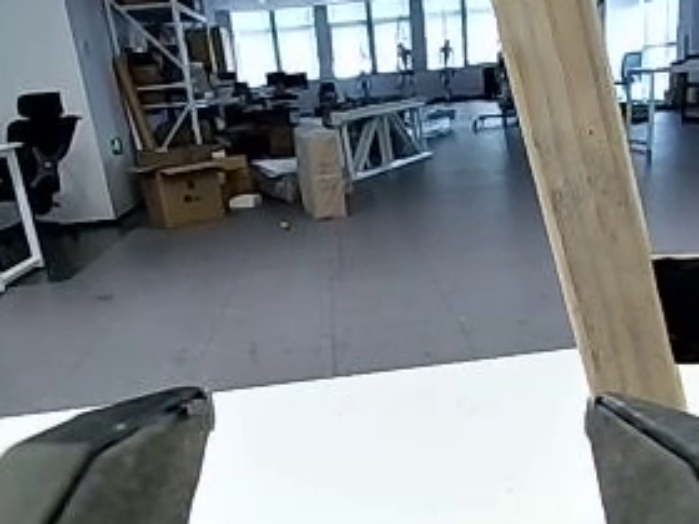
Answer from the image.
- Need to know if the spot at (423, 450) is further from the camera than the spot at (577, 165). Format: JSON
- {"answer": true}
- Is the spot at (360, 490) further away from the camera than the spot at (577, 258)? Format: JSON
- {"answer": true}
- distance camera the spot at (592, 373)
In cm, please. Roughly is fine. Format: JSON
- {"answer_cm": 15}
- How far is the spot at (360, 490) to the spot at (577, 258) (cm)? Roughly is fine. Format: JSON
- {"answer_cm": 24}
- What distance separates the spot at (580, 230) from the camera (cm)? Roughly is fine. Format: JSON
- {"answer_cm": 15}
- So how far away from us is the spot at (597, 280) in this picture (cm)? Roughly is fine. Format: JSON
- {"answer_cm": 15}
